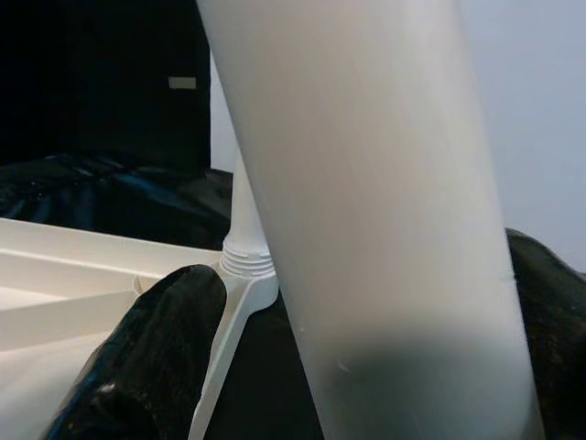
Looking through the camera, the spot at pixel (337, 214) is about 60 mm away.
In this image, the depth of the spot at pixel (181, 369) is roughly 67 mm.
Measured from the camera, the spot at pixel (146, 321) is 69 mm away.
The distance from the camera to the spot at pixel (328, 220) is 61 mm.
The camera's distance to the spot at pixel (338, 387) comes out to 66 mm.
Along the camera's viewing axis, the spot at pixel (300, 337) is 70 mm out.
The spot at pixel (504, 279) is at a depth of 61 mm.
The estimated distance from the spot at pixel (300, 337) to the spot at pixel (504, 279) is 37 mm.
